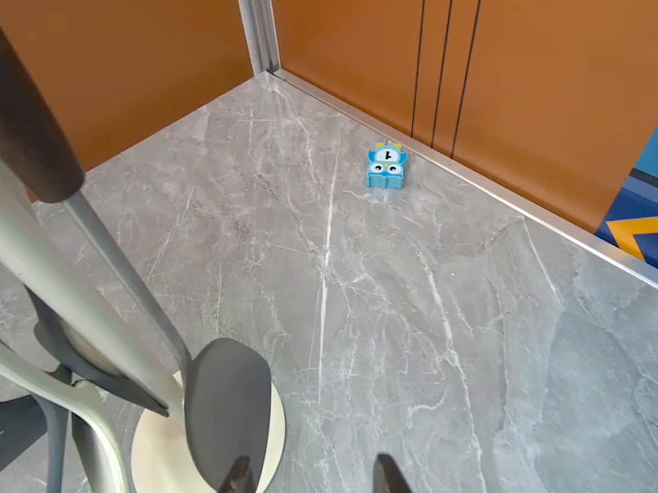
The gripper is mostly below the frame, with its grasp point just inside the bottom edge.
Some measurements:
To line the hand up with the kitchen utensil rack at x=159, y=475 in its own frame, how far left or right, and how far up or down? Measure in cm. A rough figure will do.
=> Go 14 cm to the left and 25 cm down.
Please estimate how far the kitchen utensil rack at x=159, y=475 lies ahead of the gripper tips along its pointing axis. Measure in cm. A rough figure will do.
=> About 18 cm.
